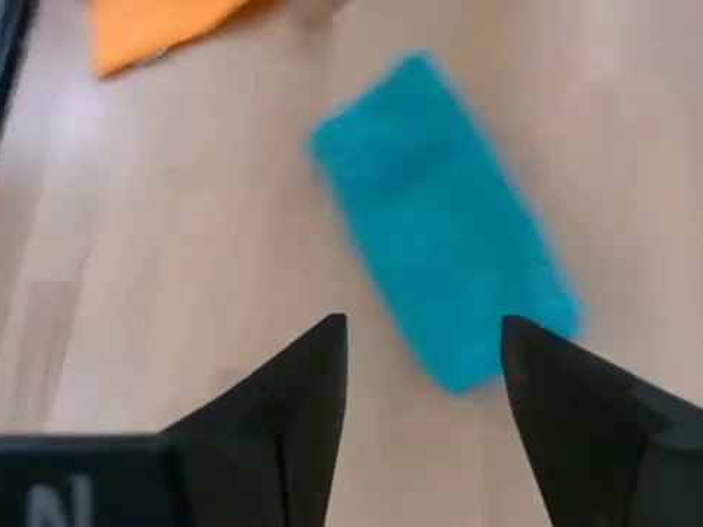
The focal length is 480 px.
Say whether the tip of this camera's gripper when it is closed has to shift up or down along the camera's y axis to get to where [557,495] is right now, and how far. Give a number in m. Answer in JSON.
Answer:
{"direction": "down", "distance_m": 0.020}

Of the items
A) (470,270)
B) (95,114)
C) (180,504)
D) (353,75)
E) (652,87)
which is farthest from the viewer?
(95,114)

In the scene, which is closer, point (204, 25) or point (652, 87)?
point (652, 87)

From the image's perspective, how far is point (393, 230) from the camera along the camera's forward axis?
9.04 inches

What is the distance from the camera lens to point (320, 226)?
0.854ft

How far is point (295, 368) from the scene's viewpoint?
0.080m

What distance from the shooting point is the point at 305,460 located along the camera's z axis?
8.1cm

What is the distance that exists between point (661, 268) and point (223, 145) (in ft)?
0.802

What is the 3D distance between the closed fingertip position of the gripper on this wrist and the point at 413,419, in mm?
128

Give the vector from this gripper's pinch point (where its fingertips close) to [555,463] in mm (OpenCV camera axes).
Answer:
(17, 14, -31)

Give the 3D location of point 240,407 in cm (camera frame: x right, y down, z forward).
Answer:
(-1.5, 2.0, 6.7)

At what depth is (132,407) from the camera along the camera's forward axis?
258mm

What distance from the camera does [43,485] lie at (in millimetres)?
36

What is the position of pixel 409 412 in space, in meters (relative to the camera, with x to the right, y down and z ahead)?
(0.028, 0.071, 0.225)

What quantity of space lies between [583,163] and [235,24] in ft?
0.757

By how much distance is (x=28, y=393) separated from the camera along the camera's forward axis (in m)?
0.275

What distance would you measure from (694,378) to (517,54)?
0.188 meters

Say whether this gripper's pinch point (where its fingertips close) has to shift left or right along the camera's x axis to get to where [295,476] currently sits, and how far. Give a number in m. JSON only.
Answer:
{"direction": "left", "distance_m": 0.026}

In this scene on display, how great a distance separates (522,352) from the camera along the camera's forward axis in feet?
0.294

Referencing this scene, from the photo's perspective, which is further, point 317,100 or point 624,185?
point 317,100

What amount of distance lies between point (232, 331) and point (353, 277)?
7.1 cm

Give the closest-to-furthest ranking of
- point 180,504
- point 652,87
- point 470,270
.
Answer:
point 180,504 < point 470,270 < point 652,87

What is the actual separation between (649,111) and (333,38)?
0.600 ft

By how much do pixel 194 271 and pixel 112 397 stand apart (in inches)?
3.13

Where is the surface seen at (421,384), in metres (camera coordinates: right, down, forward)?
(0.034, 0.058, 0.227)

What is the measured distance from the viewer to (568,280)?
0.224 meters
